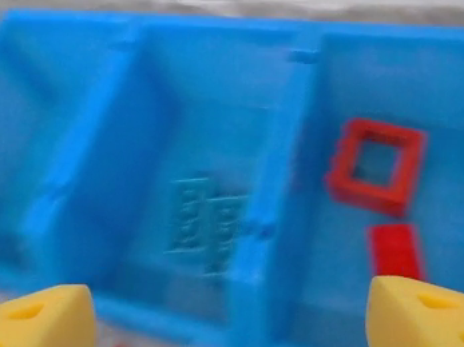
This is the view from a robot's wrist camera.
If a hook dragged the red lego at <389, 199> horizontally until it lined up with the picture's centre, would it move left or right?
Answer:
left
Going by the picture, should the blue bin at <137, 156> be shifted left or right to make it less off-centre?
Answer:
right
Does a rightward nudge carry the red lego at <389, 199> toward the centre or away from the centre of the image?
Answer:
away from the centre
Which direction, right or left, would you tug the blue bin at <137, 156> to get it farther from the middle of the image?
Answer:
left
